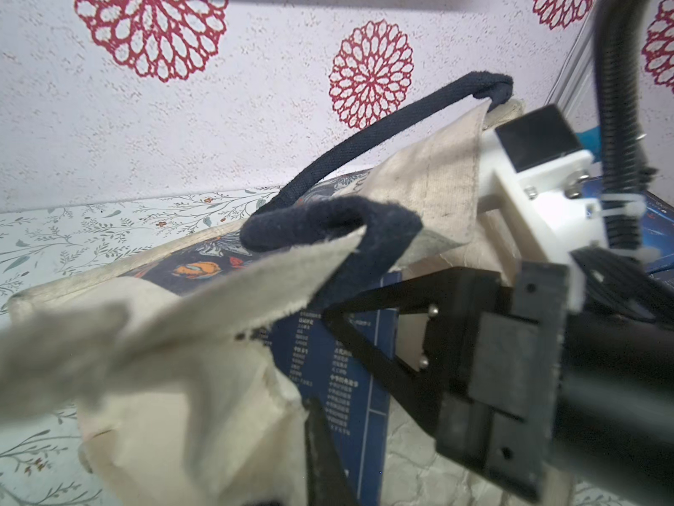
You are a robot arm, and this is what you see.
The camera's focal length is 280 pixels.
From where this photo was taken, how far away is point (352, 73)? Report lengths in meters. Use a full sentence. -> Point (352, 73) appears at a camera distance of 0.514 meters.
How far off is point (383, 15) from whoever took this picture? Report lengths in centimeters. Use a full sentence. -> The camera sees point (383, 15) at a depth of 47.9 centimeters.
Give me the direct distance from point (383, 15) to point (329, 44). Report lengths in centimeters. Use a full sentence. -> The straight-line distance between point (383, 15) and point (329, 44) is 9.9 centimeters.
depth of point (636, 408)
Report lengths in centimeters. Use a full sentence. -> The camera sees point (636, 408) at a depth of 8.5 centimeters.
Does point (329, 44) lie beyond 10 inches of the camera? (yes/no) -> Yes.
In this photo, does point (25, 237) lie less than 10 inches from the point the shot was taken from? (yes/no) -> No.
